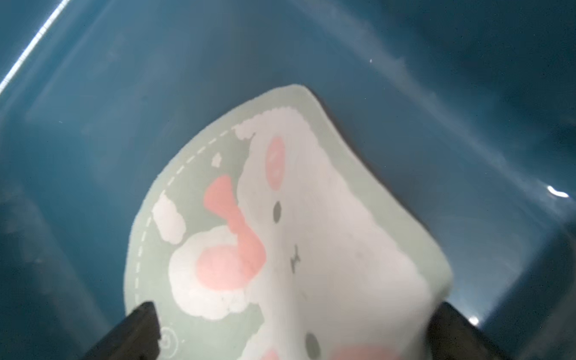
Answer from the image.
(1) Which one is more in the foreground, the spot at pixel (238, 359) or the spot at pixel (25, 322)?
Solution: the spot at pixel (238, 359)
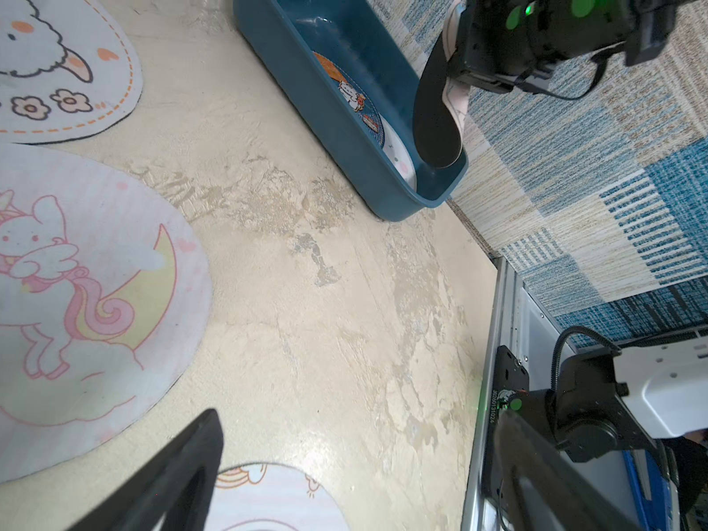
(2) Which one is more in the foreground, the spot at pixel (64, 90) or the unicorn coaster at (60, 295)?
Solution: the unicorn coaster at (60, 295)
